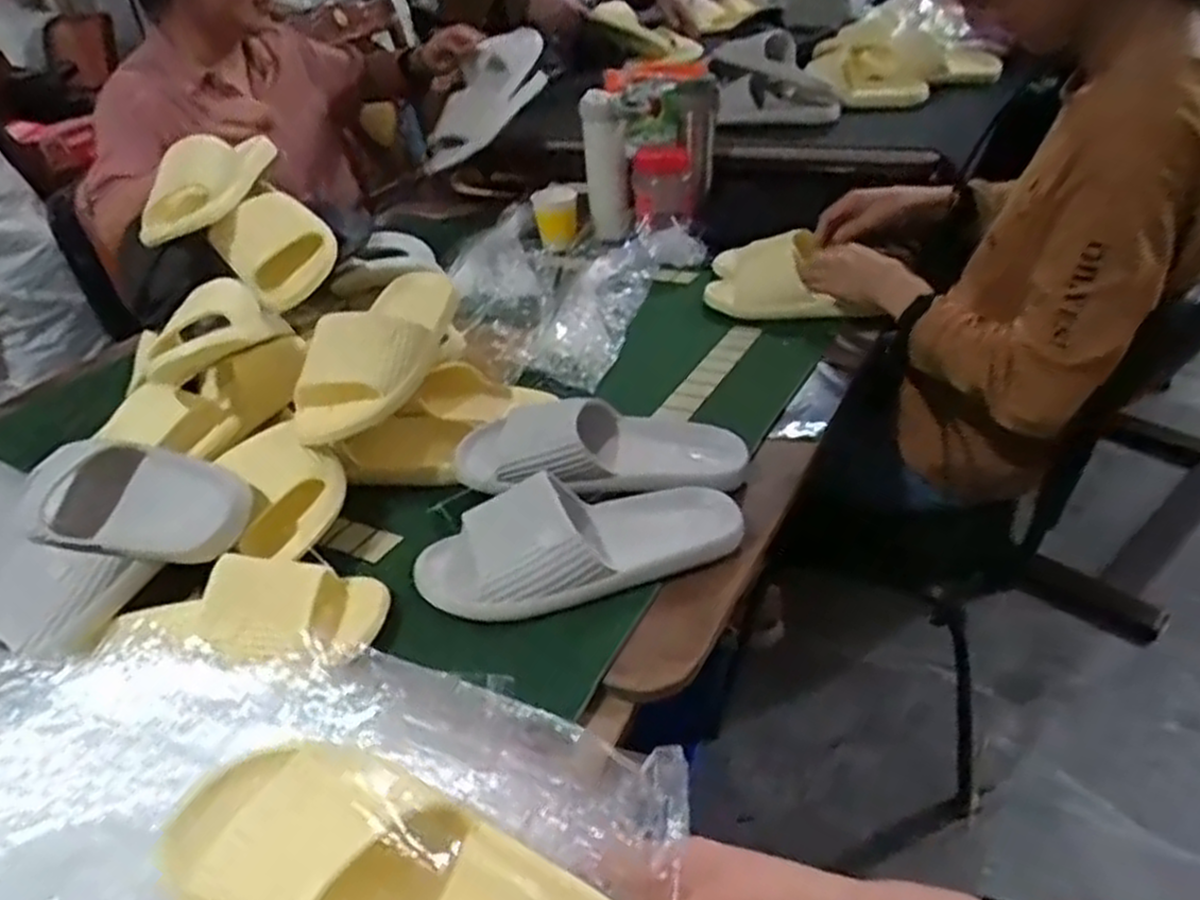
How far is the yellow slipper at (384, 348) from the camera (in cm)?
81.6
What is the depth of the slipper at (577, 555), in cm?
68.0
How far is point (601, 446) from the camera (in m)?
0.741
